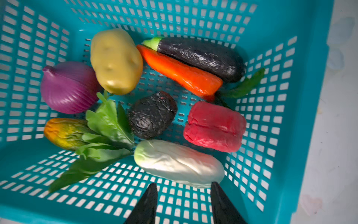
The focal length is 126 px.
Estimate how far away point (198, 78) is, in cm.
17.6
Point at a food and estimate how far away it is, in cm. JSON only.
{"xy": [150, 116], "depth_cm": 15.9}
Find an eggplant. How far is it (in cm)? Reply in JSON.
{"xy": [201, 56], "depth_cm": 17.6}
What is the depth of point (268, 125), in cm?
13.8
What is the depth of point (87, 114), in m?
0.17
